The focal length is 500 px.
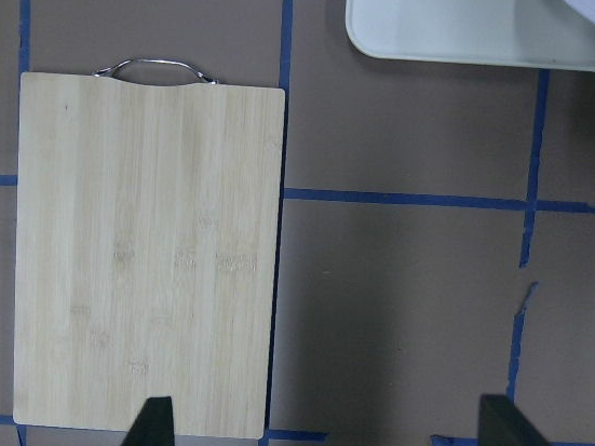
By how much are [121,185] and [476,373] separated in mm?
381

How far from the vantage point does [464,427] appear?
495mm

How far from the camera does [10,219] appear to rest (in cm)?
46.4

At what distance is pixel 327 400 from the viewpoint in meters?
0.489

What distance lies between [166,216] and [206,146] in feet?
0.241

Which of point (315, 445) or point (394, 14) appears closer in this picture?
point (394, 14)

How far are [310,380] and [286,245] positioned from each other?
0.135m

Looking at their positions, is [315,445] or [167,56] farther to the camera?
[315,445]

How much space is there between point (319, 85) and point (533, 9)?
0.206 meters

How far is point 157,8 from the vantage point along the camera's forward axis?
17.85 inches

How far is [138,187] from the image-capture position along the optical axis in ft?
1.476

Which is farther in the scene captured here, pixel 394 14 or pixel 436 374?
pixel 436 374

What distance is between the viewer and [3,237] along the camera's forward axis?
46.5cm

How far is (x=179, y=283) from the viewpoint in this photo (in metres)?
0.459

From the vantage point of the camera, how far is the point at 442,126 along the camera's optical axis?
18.49 inches

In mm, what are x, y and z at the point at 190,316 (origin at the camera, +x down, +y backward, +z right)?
(87, -462, -99)

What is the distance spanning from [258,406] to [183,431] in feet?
0.248

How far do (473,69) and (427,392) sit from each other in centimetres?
30.9

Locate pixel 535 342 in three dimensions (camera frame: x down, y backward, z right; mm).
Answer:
(116, -489, 229)

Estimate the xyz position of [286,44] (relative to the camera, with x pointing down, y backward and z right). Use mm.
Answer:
(-163, -460, -10)

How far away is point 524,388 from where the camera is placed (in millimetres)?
493
